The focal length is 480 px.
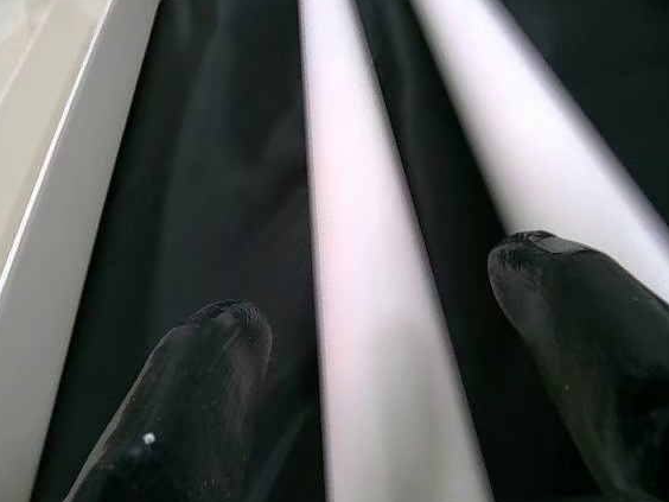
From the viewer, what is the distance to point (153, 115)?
0.243m

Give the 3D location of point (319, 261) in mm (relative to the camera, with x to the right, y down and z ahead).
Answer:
(-5, 4, 167)

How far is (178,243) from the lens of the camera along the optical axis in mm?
194

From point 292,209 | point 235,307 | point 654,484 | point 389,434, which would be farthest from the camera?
point 292,209

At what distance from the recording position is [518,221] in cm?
15.7

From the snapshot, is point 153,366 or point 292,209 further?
point 292,209

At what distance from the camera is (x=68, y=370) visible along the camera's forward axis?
168mm

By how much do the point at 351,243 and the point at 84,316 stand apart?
10.6 centimetres

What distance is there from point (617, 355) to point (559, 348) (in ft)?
0.038

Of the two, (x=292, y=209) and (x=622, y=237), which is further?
(x=292, y=209)

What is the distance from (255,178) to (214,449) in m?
0.155

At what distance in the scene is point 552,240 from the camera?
92 mm

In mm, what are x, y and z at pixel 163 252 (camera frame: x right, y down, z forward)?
(-69, 0, 193)

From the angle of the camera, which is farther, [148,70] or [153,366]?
[148,70]

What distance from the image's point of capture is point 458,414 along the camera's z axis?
4.98 inches

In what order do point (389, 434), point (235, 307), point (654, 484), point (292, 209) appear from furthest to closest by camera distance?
point (292, 209), point (389, 434), point (235, 307), point (654, 484)

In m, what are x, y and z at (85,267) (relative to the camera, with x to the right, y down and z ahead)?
(-0.100, 0.007, 0.193)

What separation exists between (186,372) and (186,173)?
16.2cm

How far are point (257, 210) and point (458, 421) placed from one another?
0.116m

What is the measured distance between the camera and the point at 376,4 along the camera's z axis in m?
0.267

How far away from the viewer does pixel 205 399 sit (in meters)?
0.066

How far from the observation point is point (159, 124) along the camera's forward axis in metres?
0.238
